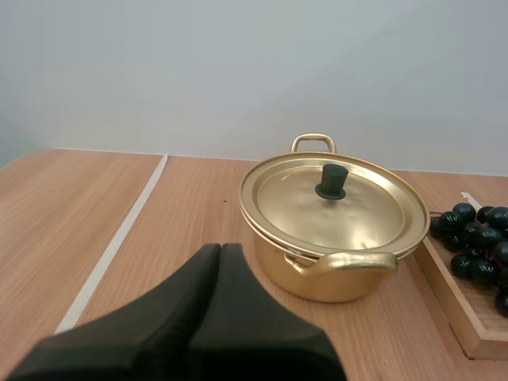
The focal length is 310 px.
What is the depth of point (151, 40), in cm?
40.9
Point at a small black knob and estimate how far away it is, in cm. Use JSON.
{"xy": [334, 175], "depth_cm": 27.2}
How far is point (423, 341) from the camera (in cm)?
25.0
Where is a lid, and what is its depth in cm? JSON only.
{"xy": [320, 202], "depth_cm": 27.7}
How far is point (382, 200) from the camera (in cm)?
29.3
